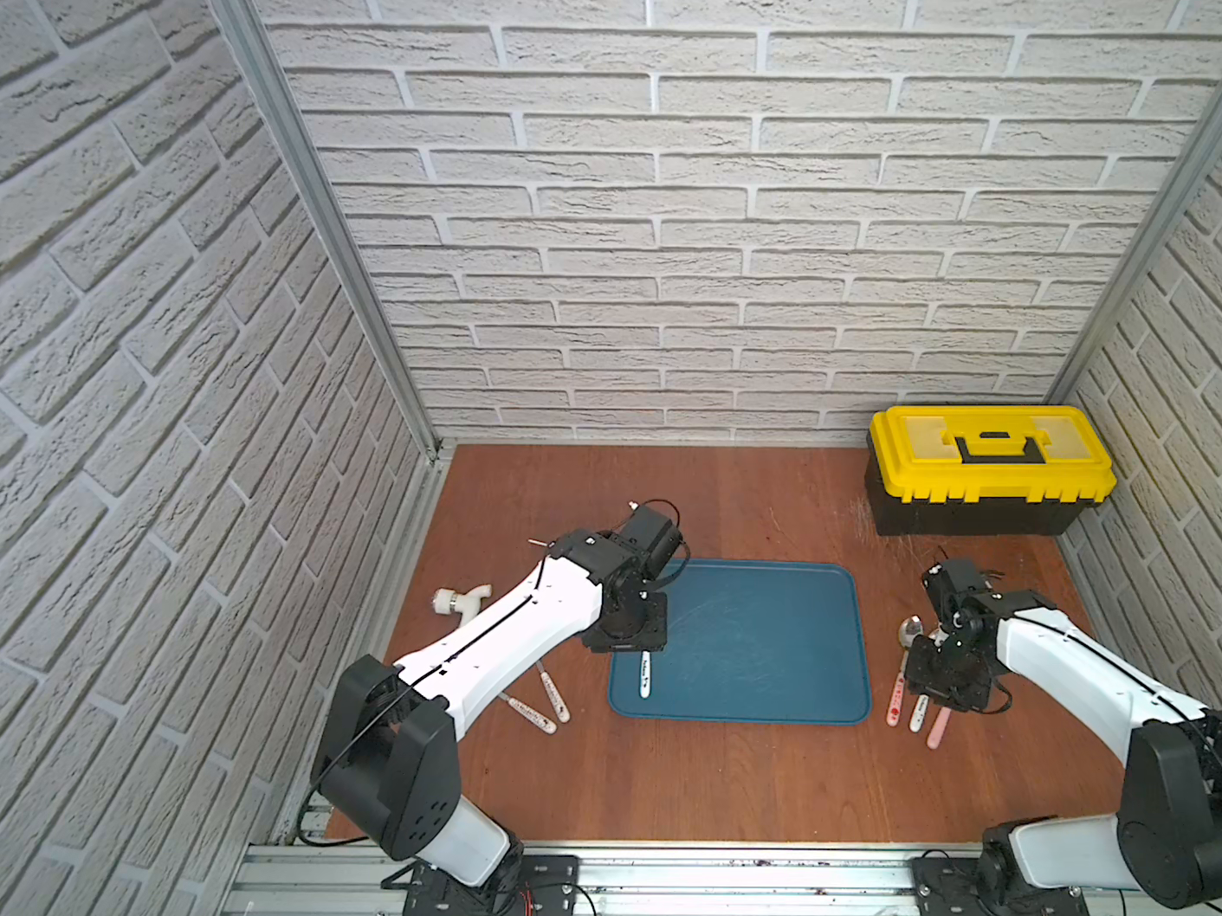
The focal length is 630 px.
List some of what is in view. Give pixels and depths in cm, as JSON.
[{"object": "yellow black toolbox", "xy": [935, 469], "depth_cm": 97.2}, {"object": "aluminium front rail frame", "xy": [640, 915], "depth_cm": 74.9}]
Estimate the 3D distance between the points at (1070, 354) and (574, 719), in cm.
102.1
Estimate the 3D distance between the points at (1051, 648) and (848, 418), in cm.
72.3
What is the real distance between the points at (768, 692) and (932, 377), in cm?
64.6
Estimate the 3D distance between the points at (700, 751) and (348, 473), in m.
0.69
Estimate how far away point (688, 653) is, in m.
0.94
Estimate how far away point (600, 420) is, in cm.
123.1
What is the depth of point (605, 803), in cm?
82.1
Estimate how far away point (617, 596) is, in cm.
59.9
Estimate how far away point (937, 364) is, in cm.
112.2
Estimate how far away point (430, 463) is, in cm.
124.7
